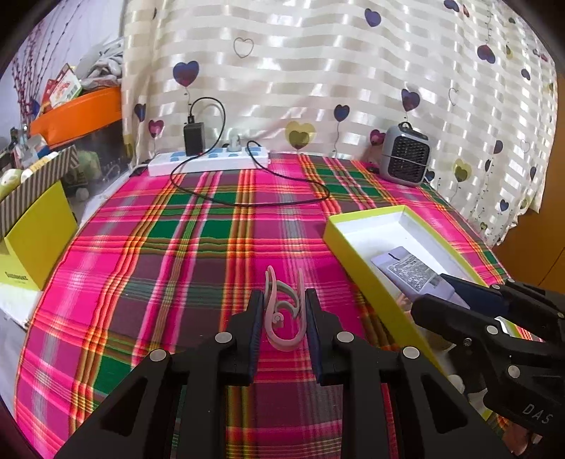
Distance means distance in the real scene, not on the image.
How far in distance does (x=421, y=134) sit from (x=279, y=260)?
430mm

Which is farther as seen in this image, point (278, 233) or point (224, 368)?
point (278, 233)

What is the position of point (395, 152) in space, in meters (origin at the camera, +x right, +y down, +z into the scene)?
(0.244, -0.191, 0.398)

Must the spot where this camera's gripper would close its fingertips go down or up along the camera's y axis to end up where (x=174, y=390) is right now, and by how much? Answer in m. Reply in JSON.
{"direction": "down", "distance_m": 0.019}

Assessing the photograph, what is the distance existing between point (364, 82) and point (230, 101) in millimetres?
305

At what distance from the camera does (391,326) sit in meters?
0.170

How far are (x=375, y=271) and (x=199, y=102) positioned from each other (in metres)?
0.477

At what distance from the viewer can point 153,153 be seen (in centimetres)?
45.1

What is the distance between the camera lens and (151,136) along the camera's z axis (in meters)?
0.430

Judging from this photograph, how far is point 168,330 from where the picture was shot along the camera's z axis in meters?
0.160

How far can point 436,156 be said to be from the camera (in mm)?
482

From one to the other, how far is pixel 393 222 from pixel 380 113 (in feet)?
1.045

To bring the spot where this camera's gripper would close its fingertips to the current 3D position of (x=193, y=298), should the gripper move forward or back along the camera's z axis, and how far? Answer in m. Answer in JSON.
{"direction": "forward", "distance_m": 0.059}

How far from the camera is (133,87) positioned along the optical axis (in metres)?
0.274

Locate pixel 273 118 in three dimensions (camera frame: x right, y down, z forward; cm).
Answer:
(-2.1, -27.7, 43.7)

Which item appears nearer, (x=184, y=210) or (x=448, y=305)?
(x=448, y=305)

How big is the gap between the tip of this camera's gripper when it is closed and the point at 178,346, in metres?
0.103

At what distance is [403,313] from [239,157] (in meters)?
0.379

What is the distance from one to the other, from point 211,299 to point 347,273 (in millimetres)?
143

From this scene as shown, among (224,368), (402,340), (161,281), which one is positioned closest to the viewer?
(224,368)

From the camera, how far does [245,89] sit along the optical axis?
38.5cm

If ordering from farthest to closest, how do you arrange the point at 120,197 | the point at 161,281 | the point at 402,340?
the point at 120,197 > the point at 161,281 > the point at 402,340

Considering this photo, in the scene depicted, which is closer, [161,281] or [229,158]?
[161,281]

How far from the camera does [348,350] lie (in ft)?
0.230

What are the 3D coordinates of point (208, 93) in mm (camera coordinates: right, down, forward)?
(-163, -325, 382)

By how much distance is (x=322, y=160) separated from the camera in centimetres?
49.3

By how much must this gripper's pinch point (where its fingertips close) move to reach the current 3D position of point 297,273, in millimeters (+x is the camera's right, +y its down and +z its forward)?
(16, -1, 91)
